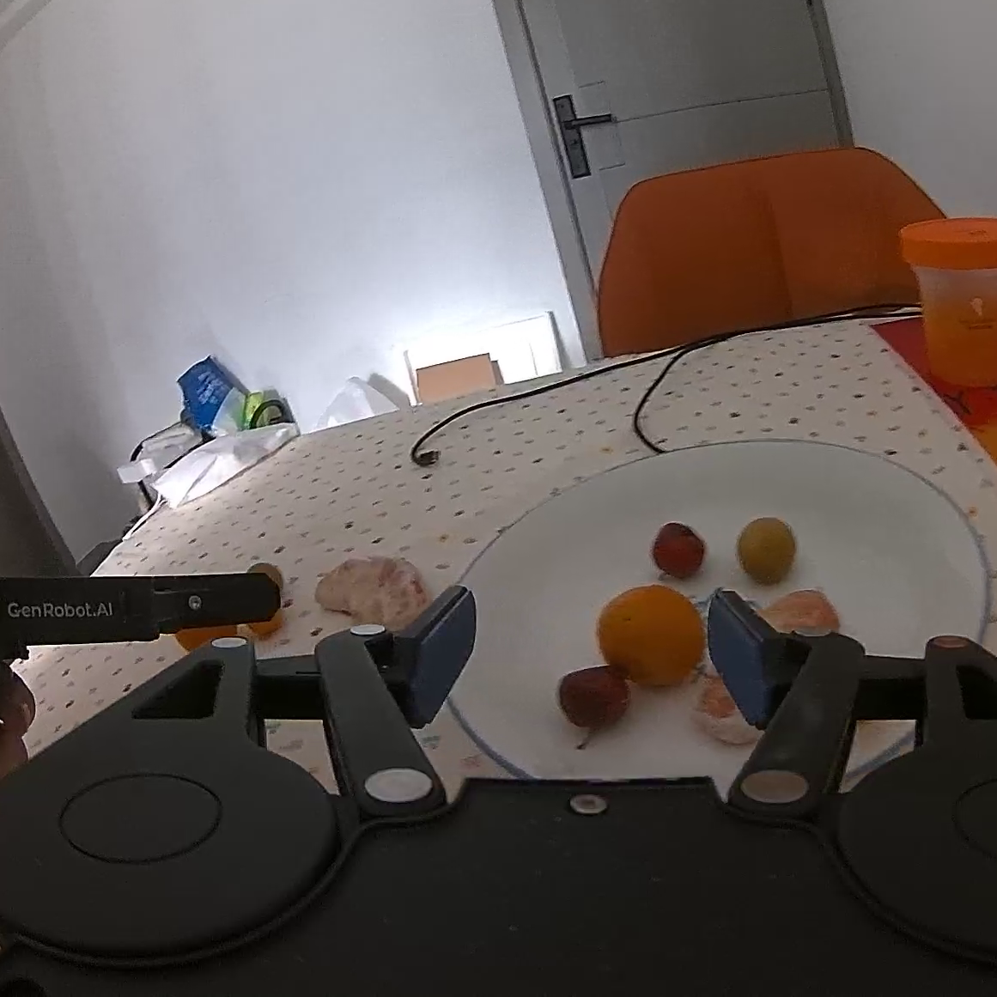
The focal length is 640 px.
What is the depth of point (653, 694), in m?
0.219
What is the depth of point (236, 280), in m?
1.760
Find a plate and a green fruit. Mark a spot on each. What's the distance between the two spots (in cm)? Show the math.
Plate: pixel (872, 500), depth ≈ 25.7 cm
Green fruit: pixel (766, 549), depth ≈ 25.5 cm
Offset across the image ≈ 5.2 cm
Depth offset = 25.7 − 25.5 = 0.2 cm
Straight-line distance = √(offset across the image² + depth offset²) = √(5.2² + 0.2²) = 5.2 cm
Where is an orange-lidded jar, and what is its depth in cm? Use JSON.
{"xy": [968, 298], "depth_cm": 36.1}
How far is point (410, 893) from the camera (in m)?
0.042
